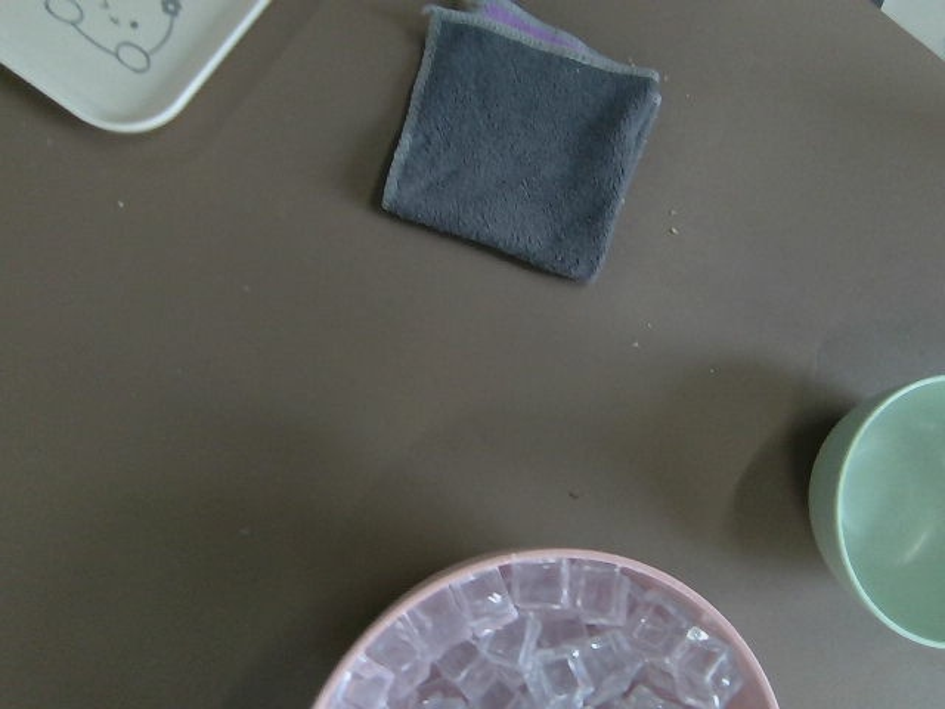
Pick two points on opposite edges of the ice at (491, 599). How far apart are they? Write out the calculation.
True size ≈ 1.9 cm
Endpoints: (464, 612), (507, 592)
Apparent size = √((507 − 464)² + (612 − 592)²) = 47 px
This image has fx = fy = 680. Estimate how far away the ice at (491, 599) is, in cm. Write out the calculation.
Distance from the camera = focal length × true size ÷ apparent size = 680 × 1.9 ÷ 47 = 27.5 cm
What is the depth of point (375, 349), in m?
0.356
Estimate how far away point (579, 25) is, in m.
0.382
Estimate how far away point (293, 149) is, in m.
0.355
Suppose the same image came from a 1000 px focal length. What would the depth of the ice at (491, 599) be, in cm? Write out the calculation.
Distance from the camera = focal length × true size ÷ apparent size = 1000 × 1.9 ÷ 47 = 40.4 cm
